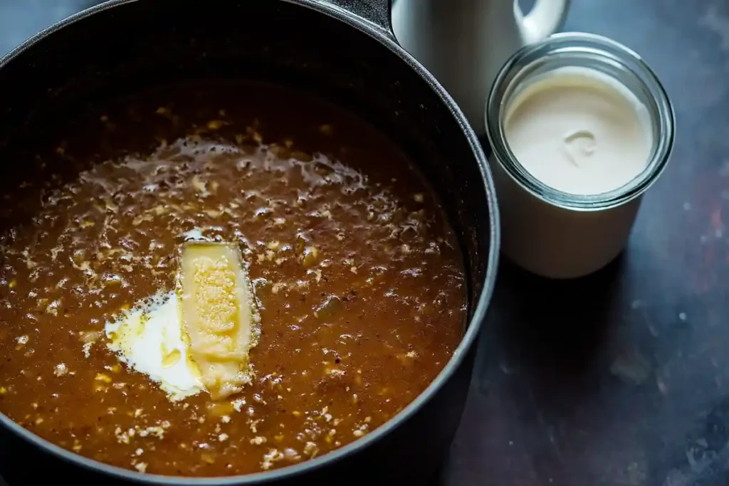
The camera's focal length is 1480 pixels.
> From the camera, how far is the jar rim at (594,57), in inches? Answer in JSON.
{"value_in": 27.0}
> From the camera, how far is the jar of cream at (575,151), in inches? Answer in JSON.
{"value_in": 26.4}
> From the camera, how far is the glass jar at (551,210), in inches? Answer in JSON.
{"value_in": 26.1}
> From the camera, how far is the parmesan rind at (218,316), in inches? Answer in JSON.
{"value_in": 25.0}
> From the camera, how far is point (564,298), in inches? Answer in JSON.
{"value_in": 27.6}
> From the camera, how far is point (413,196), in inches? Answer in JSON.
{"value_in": 26.4}
